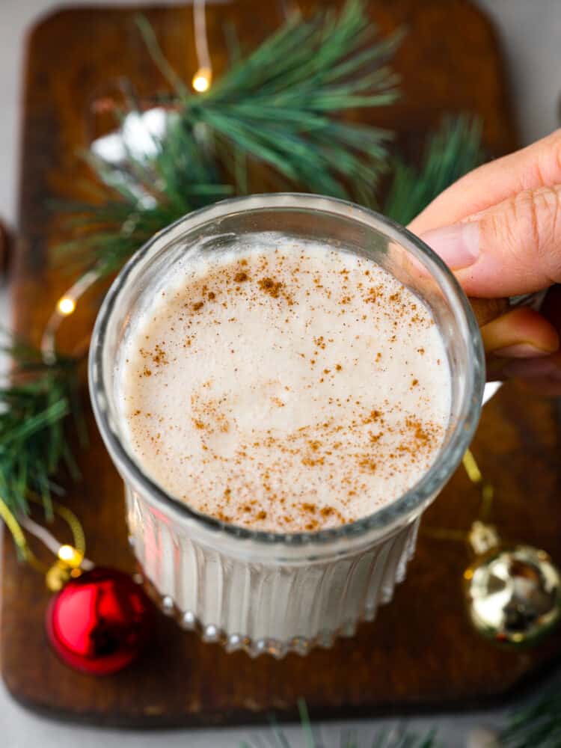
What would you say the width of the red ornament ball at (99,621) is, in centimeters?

2.8 cm

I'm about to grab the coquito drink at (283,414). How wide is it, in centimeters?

8.6 cm

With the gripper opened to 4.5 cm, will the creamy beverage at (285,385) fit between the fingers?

no

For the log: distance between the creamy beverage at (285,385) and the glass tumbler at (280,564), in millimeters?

42 mm

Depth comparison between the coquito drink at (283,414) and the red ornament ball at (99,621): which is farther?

the red ornament ball

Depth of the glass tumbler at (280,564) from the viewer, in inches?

12.5 in

